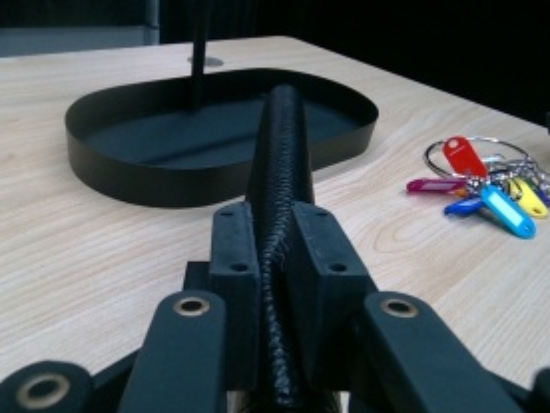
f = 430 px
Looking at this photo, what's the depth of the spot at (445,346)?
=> About 64 mm
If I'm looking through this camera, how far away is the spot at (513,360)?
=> About 229 mm
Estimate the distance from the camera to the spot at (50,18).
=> About 1682 mm
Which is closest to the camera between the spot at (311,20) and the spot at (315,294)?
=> The spot at (315,294)
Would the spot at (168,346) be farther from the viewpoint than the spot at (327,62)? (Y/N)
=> N
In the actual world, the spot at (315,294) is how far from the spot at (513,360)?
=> About 198 mm
